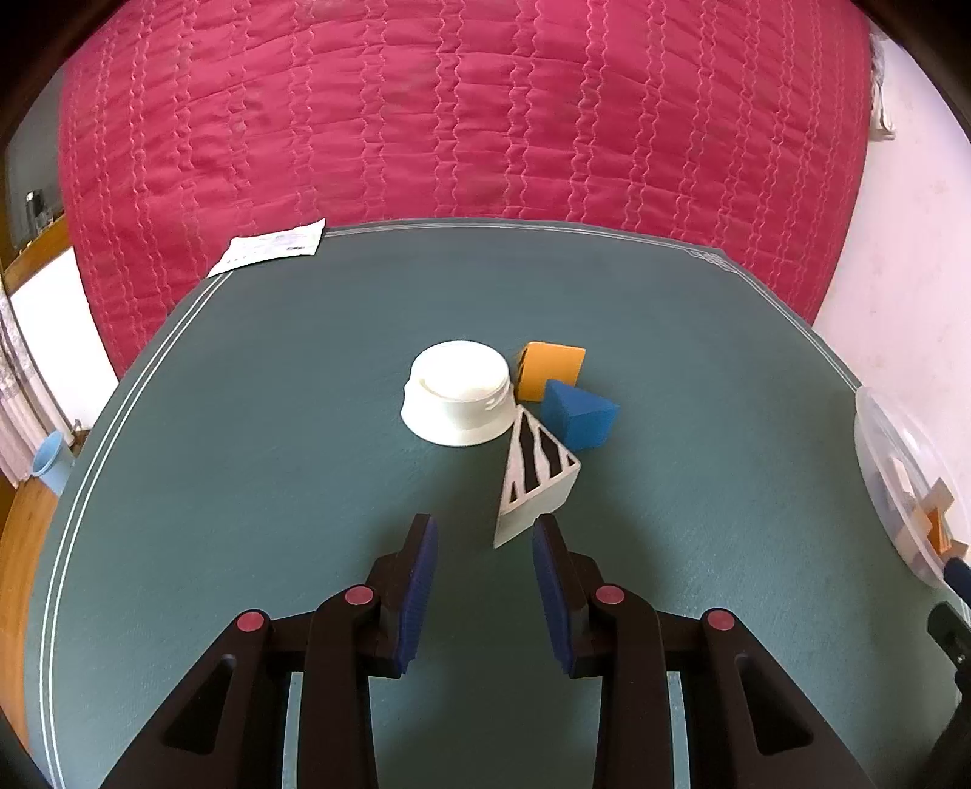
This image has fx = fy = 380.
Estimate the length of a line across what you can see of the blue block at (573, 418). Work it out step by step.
Actual size ≈ 3.7 cm
Endpoints: (540, 406), (609, 432)
Size in the image = √((609 − 540)² + (432 − 406)²) = 74 px
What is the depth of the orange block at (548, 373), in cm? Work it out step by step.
Actual size ≈ 3.1 cm
Endpoints: (518, 369), (576, 377)
Size in the image = √((576 − 518)² + (377 − 369)²) = 59 px
Distance from the camera = focal length × actual size / size in the image = 380 × 3.1 / 59 = 20.0 cm
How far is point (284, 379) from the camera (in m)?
0.215
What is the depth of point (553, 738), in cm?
9.8
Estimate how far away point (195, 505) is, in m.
0.148
